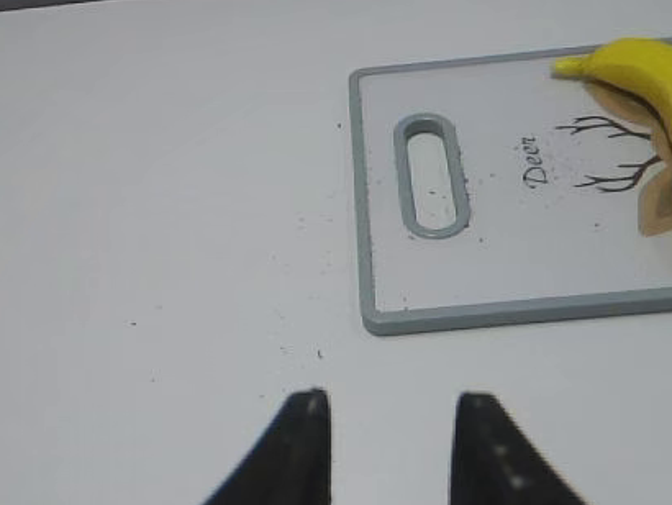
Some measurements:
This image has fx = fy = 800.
Tell me if the tool tip is pointed at the cutting board at pixel x=389, y=266 with no more than 2in of miss.
A. No B. Yes
-> A
Estimate the distance between the fingertips and the slot handle at pixel x=431, y=174.
A. 15.2in B. 29.9in
-> A
What depth would a depth sensor at the camera report for the cutting board at pixel x=389, y=266?
A. 11.8in B. 17.7in C. 7.8in
-> B
